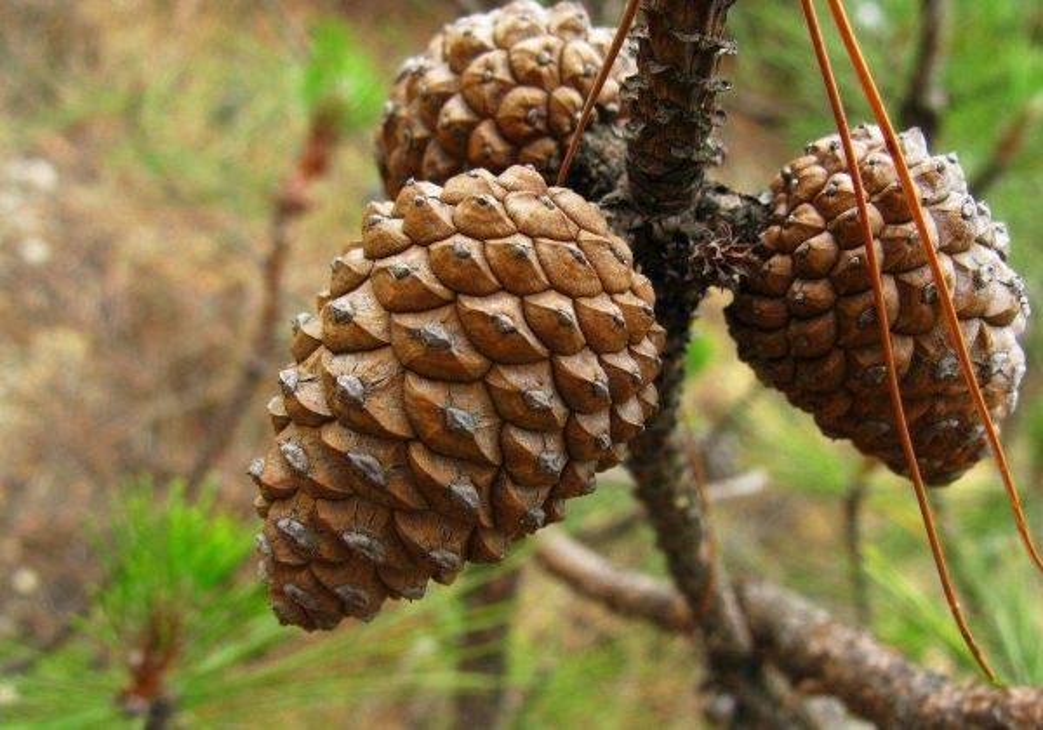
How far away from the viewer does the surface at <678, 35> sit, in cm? Depth: 22.2cm.
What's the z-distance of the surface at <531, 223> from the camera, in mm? Around 229mm.
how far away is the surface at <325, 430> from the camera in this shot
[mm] It's 228mm away.
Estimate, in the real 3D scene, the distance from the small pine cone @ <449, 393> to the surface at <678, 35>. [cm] 6.8cm
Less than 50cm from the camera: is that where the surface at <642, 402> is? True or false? true
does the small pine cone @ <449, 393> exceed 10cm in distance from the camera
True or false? true
